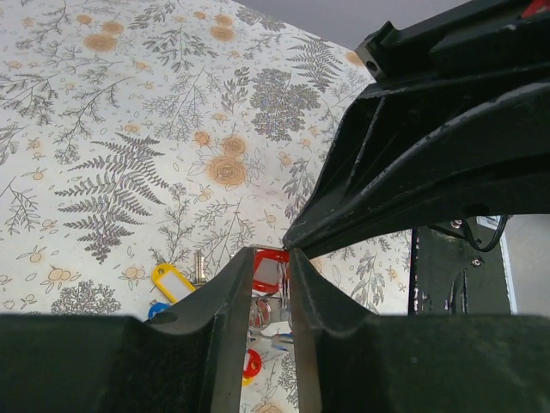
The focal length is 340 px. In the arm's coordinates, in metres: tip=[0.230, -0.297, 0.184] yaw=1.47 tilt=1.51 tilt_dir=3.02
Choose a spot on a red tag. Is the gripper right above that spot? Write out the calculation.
Red tag: at (269, 265)
Spot straight below the gripper: (220, 346)
Error right in the picture ~ 0.006 m
Error up in the picture ~ 0.008 m
Picture right, in the arm's axes = (cos(yaw), sin(yaw)) = (cos(1.47), sin(1.47)) = (0.101, 0.995)
Picture up, in the arm's axes = (-sin(yaw), cos(yaw)) = (-0.995, 0.101)
Move = error right * picture right + error up * picture up = 0.006 * (0.101, 0.995) + 0.008 * (-0.995, 0.101) = (-0.007, 0.007) m
New position = tip + move = (0.230, -0.297) + (-0.007, 0.007) = (0.223, -0.290) m
Distance to move = sqrt((-0.007)**2 + 0.007**2) = 0.010 m
Lined up (within 0.02 m)? 0.010 < 0.02, so yes
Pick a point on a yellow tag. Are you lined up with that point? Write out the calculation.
Yellow tag: at (172, 280)
Spot straight below the gripper: (220, 346)
Error right in the picture ~ -0.050 m
Error up in the picture ~ 0.053 m
Picture right, in the arm's axes = (cos(yaw), sin(yaw)) = (cos(1.47), sin(1.47)) = (0.101, 0.995)
Picture up, in the arm's axes = (-sin(yaw), cos(yaw)) = (-0.995, 0.101)
Move = error right * picture right + error up * picture up = -0.050 * (0.101, 0.995) + 0.053 * (-0.995, 0.101) = (-0.058, -0.044) m
New position = tip + move = (0.230, -0.297) + (-0.058, -0.044) = (0.172, -0.341) m
Distance to move = sqrt((-0.058)**2 + (-0.044)**2) = 0.073 m
Lined up (within 0.02 m)? 0.073 >= 0.02, so no
